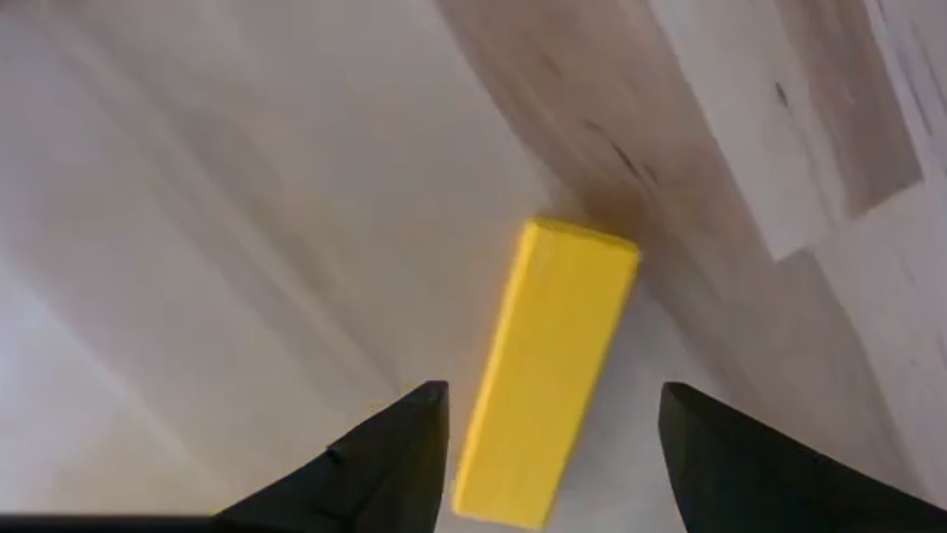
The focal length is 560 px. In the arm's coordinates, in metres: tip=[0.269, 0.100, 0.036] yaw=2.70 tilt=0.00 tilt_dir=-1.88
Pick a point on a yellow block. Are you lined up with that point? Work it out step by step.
Yellow block: pixel (572, 275)
Going straight down, the gripper lands at: (553, 336)
Error right in the picture ≈ 0.005 m
Error up in the picture ≈ 0.018 m
Picture right, in the arm's axes = (cos(yaw), sin(yaw)) = (cos(2.70), sin(2.70)) = (-0.904, 0.427)
Picture up, in the arm's axes = (-sin(yaw), cos(yaw)) = (-0.427, -0.904)
Move = error right · picture right + error up · picture up = 0.005 · (-0.904, 0.427) + 0.018 · (-0.427, -0.904) = (-0.012, -0.014) m
New position = tip + move = (0.269, 0.100) + (-0.012, -0.014) = (0.257, 0.086) m
Length of the move = √((-0.012)² + (-0.014)²) = 0.018 m
Lined up (within 0.02 m)? 0.018 < 0.02, so yes
